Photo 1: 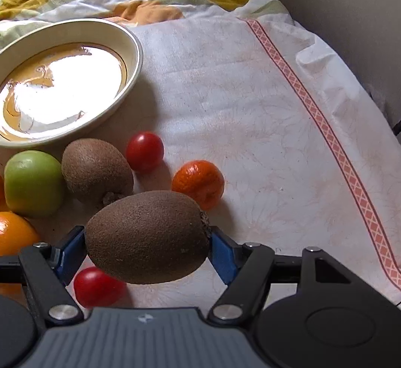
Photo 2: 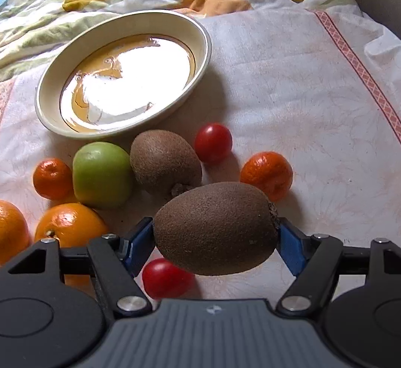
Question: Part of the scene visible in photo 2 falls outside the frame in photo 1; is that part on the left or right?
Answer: Left.

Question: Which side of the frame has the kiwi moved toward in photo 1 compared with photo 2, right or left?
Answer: Left.

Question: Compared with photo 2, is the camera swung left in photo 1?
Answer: No.

